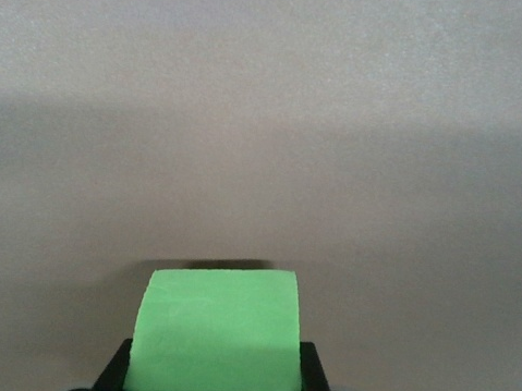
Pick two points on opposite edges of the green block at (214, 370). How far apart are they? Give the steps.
Physical size ~ 5.1 cm
Edge pixels: (129, 370), (299, 370)
Size in pixels = 299 - 129 = 170 px
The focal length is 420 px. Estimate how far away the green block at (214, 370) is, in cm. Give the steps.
Depth = focal length * physical size / size in pixels = 420 * 5.1 / 170 = 12.6 cm
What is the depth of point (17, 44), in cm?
16.1
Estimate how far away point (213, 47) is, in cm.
16.6
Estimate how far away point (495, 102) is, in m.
0.178
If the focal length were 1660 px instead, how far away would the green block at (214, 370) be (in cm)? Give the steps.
Depth = focal length * physical size / size in pixels = 1660 * 5.1 / 170 = 49.8 cm
